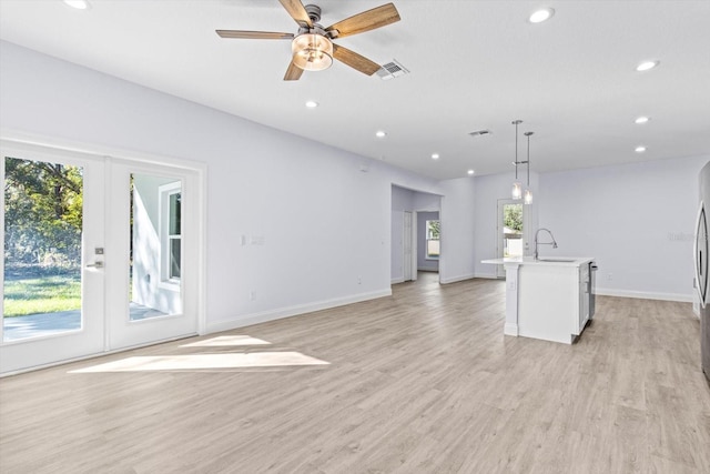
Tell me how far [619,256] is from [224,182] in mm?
7954

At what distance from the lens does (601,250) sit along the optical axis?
764cm

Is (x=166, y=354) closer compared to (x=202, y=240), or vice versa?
(x=166, y=354)

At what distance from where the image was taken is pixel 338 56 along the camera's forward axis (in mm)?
2609

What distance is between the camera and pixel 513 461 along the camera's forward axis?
6.36 feet

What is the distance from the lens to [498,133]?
5309 mm

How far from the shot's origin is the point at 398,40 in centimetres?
288

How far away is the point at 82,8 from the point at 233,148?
2257 mm

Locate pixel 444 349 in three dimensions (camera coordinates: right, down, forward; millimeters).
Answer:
(995, 1248, 3889)

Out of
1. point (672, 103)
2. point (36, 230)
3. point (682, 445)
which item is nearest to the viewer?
point (682, 445)

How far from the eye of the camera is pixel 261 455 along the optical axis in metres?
2.00

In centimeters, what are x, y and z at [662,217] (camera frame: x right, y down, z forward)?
(618, -40, 701)

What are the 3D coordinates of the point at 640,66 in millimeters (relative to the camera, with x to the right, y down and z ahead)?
(2652, -1586, 3240)

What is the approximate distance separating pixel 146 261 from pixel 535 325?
15.5ft

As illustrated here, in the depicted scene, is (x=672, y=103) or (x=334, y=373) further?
(x=672, y=103)

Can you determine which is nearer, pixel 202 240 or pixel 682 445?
pixel 682 445

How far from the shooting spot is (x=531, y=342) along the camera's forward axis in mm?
4164

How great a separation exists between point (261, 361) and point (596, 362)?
336cm

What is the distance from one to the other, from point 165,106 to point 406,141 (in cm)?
351

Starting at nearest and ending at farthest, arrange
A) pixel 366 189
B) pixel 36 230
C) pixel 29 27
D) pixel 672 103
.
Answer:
1. pixel 29 27
2. pixel 36 230
3. pixel 672 103
4. pixel 366 189

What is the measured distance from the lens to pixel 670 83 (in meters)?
3.61

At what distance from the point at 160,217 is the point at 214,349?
1.69 metres

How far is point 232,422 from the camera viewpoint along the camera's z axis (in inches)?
92.4
